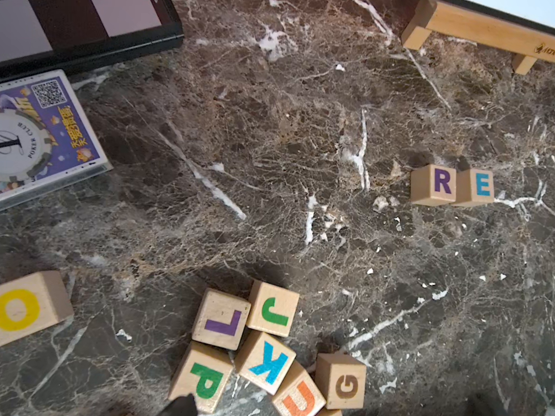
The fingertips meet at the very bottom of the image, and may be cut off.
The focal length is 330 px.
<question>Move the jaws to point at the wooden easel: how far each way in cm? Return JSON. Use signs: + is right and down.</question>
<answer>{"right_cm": 9.9, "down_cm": -11.1}</answer>
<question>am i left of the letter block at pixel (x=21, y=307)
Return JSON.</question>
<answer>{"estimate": false}</answer>
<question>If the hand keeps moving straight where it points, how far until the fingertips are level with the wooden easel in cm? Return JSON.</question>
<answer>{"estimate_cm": 26.0}</answer>
